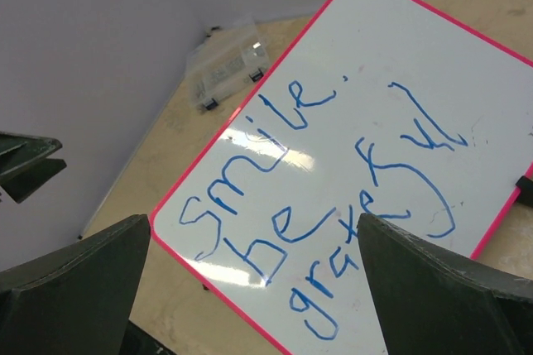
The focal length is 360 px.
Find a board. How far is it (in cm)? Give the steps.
Location: (411, 50)
Edge pixels: (243, 318), (480, 34)
Apparent size = √((480 − 243)² + (318 − 34)²) = 370 px
True size ≈ 41.7 cm
Distance from the camera = focal length × true size ÷ apparent size = 360 × 41.7 ÷ 370 = 40.6 cm
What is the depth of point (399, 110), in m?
0.403
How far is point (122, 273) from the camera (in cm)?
11.7
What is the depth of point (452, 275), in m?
0.082
